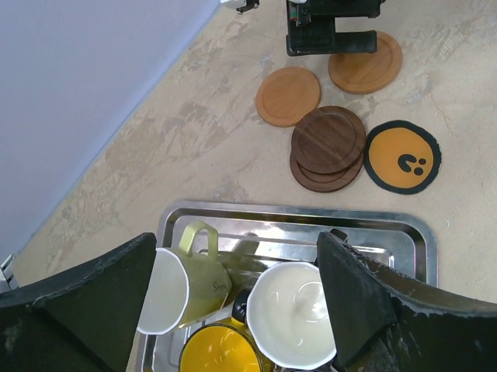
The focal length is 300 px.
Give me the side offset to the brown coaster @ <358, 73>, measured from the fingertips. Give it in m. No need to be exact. right: 0.15 m
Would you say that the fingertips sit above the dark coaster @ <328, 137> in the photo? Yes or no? no
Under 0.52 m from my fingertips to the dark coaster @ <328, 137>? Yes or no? yes
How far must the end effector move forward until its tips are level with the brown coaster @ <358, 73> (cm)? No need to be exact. 29 cm
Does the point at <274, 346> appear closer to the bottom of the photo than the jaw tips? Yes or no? yes
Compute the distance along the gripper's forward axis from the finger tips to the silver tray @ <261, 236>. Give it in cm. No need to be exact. 13 cm
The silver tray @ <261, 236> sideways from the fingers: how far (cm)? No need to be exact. right: 2 cm
